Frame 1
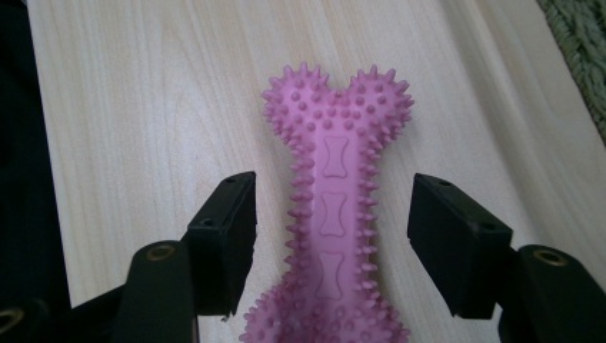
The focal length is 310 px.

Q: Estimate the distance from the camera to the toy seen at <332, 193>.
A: From where the picture was taken, the toy seen at <332, 193> is about 4.3 in away.
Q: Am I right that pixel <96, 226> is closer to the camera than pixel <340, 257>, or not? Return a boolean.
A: False
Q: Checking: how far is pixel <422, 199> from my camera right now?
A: In this image, the depth of pixel <422, 199> is roughly 3.6 in.
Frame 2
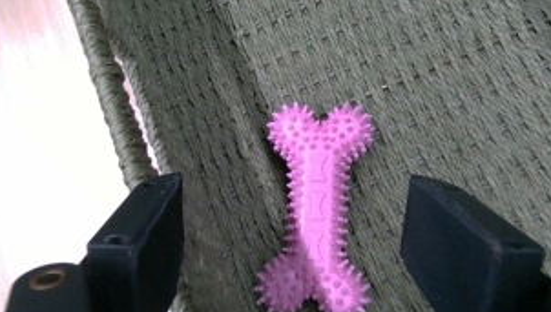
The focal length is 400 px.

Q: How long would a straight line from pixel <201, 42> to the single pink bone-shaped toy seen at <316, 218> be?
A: The single pink bone-shaped toy seen at <316, 218> lies at a distance from pixel <201, 42> of about 5.6 in.
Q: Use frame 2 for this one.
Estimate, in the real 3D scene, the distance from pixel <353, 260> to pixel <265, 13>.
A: Pixel <353, 260> and pixel <265, 13> are 6.6 in apart.
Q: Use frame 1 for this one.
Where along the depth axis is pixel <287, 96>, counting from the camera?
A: Pixel <287, 96> sits 4.6 in from the camera.
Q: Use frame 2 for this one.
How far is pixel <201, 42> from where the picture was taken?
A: The image puts pixel <201, 42> at a depth of 10.4 in.
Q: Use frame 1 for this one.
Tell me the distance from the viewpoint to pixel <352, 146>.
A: Seen from the camera, pixel <352, 146> lies at a depth of 4.5 in.
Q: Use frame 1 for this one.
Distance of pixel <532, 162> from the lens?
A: By my estimate, pixel <532, 162> is 5.3 in from the camera.
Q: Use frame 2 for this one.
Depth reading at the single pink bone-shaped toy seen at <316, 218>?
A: The estimated depth of the single pink bone-shaped toy seen at <316, 218> from the camera is 8.0 in.
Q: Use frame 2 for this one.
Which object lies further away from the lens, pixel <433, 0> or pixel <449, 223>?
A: Of pixel <433, 0> and pixel <449, 223>, the camera is farther from pixel <433, 0>.
